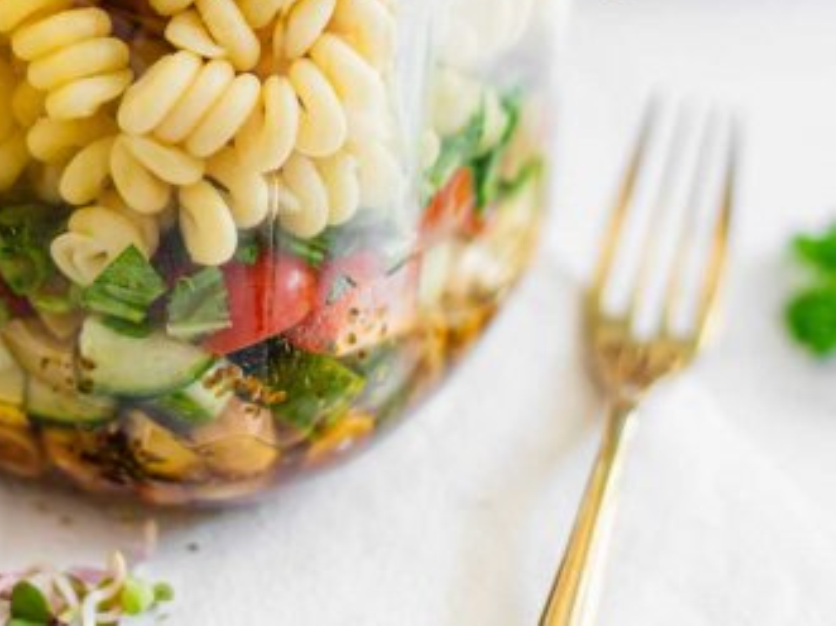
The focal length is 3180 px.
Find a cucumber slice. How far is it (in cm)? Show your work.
Pixel: (137, 362)
Edge pixels: (79, 354), (205, 369)
Size in pixels = sqrt((205 - 79)^2 + (369 - 354)^2) = 127 px
Physical size ≈ 1.8 cm
Distance from the camera = focal length * physical size / size in pixels = 3180 * 1.8 / 127 = 45.1 cm
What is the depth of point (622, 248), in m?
0.557
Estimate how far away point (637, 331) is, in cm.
53.4
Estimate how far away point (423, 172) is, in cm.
46.8
